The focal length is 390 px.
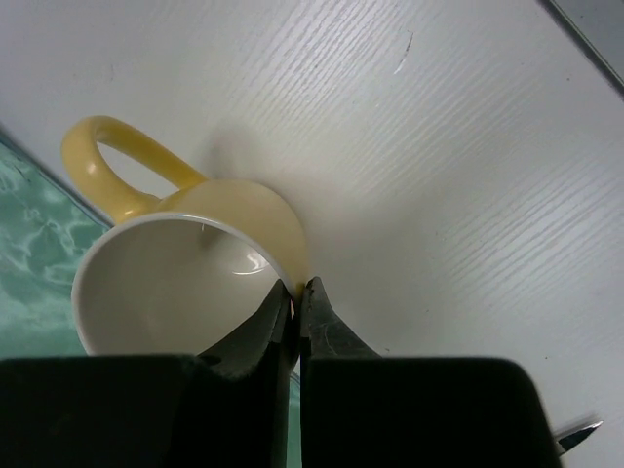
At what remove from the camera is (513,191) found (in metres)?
0.202

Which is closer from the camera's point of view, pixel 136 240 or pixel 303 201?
pixel 136 240

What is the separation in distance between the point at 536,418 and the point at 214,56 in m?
0.218

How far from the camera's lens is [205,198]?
148 millimetres

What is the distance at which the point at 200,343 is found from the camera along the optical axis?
0.177m

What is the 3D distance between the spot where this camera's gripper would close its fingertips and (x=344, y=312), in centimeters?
9.7

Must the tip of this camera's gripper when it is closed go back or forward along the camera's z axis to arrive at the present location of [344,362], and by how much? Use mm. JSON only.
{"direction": "back", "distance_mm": 115}

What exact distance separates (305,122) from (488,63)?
9.5 cm

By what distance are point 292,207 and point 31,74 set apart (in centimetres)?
17.1

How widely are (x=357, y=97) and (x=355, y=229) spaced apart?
0.072m

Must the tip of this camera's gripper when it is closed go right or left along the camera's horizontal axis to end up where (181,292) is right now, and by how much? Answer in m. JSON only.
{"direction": "left", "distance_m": 0.059}

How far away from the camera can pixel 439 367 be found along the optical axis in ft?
0.108

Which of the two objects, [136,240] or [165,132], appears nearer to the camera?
[136,240]

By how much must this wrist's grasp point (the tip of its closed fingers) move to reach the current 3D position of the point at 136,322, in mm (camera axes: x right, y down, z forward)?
(-70, 17, 13)

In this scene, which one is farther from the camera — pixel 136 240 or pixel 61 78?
pixel 61 78

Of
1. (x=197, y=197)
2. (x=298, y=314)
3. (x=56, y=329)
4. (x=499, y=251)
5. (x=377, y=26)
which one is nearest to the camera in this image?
(x=298, y=314)

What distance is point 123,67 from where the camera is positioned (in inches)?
8.40

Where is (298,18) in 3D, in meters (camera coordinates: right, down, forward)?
(-0.008, -0.110, 0.192)

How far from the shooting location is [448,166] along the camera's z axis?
0.203m

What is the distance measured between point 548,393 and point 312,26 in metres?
0.252

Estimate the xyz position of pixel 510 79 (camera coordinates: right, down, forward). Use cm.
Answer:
(9.6, -7.7, 18.7)

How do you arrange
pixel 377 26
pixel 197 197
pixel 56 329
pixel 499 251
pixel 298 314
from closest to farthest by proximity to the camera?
pixel 298 314 → pixel 197 197 → pixel 377 26 → pixel 499 251 → pixel 56 329

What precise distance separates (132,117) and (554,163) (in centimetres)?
23.2

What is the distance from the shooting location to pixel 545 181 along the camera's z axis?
0.651 feet

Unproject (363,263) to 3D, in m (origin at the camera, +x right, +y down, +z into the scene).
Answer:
(0.029, 0.016, 0.227)

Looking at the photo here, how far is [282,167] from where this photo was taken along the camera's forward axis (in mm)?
217

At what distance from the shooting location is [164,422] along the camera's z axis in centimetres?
3.1
